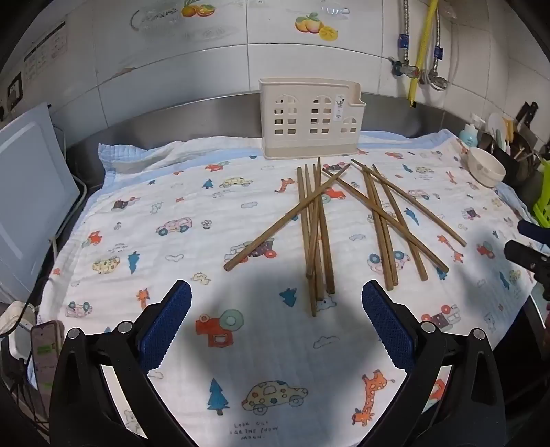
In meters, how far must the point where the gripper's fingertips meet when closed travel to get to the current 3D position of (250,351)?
0.075

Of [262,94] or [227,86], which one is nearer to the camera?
[262,94]

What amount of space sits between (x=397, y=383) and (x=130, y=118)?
58.3 centimetres

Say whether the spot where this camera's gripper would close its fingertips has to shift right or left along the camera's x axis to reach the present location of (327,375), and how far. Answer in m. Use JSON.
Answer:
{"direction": "right", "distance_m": 0.040}

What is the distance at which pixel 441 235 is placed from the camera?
0.759 ft

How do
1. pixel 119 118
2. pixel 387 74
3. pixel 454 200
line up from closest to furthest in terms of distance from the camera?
pixel 454 200 → pixel 119 118 → pixel 387 74

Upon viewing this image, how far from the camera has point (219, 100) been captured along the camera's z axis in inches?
13.83

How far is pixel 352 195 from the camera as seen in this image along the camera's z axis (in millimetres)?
294

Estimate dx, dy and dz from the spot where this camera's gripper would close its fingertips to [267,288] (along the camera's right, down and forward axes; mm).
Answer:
(-8, 27, 63)

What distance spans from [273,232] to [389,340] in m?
0.184

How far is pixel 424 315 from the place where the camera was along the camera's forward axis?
0.158 m

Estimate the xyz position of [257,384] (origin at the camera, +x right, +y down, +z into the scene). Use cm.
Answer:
(-1.5, 12.5, 12.8)

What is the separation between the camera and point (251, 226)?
9.92 inches

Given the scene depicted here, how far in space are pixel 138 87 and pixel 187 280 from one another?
1.300ft

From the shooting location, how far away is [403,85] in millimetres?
423

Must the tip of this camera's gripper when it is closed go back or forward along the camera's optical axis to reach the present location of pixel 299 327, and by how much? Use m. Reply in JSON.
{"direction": "forward", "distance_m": 0.034}

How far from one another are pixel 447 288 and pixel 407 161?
1.021ft

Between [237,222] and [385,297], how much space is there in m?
0.201

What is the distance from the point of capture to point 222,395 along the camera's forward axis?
0.393 feet

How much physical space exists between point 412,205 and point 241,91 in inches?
15.11

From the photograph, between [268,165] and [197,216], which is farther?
[268,165]

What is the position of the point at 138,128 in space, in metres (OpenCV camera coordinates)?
(-0.285, -0.195, 0.339)

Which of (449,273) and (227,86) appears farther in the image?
(227,86)

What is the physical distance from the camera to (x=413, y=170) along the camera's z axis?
35.7cm

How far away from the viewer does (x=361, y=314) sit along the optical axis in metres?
0.169

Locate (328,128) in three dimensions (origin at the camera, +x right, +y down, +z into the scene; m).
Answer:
(0.093, -0.168, 0.345)

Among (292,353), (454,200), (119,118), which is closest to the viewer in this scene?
(292,353)
